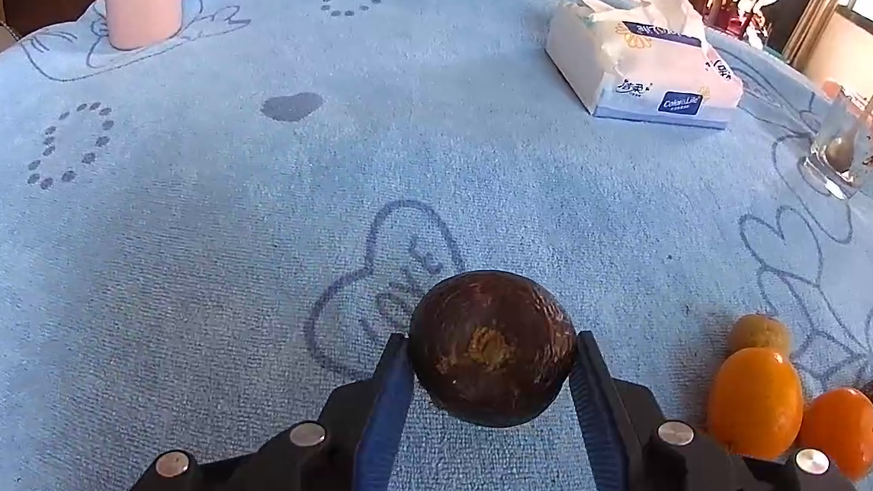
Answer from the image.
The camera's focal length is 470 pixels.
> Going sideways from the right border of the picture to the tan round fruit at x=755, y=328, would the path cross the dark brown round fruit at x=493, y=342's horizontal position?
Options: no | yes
no
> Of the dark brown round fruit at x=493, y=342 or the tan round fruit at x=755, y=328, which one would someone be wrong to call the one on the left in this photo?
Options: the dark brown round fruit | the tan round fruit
the tan round fruit
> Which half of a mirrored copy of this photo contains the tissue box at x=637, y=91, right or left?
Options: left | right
left
